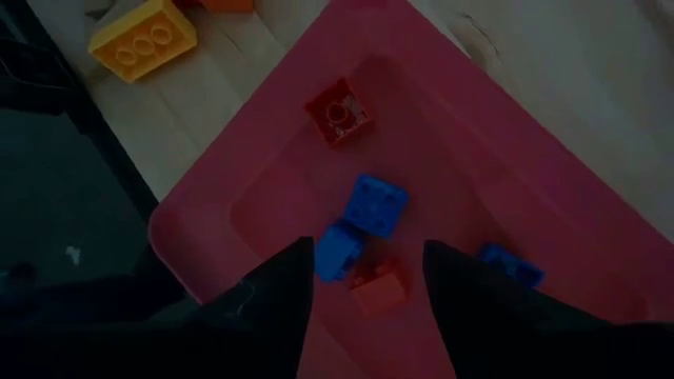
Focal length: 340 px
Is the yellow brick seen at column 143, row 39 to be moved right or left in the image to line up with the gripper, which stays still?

right

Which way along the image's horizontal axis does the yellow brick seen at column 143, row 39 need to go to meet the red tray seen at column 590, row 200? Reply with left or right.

right

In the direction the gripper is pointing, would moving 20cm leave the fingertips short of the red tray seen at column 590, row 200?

no

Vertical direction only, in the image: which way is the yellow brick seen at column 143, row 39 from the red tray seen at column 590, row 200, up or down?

up

